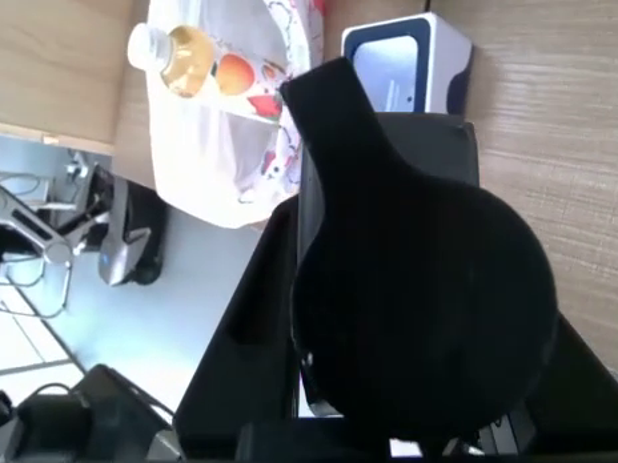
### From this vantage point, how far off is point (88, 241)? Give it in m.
2.122 m.

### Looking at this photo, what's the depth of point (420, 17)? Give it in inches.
12.8 in.

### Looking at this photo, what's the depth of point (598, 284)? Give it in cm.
29.3 cm.

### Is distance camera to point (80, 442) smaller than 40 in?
Yes.

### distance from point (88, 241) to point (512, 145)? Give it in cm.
215.2 cm.

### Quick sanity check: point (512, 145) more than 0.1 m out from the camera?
Yes.

